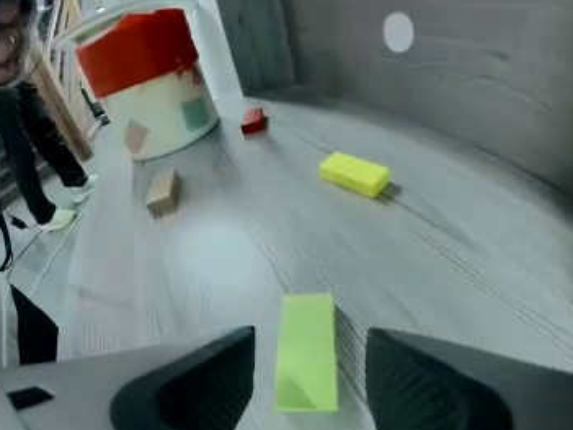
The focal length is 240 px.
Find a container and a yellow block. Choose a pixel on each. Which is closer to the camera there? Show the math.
Container: at (141, 51), depth ≈ 25.4 cm
Yellow block: at (356, 172), depth ≈ 21.7 cm
Compare the depths: 21.7 < 25.4
Closer: yellow block
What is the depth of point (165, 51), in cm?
27.5
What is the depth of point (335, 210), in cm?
20.7
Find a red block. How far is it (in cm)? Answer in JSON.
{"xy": [255, 120], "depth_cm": 35.1}
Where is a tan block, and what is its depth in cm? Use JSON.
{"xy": [165, 193], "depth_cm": 24.1}
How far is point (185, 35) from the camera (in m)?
0.30
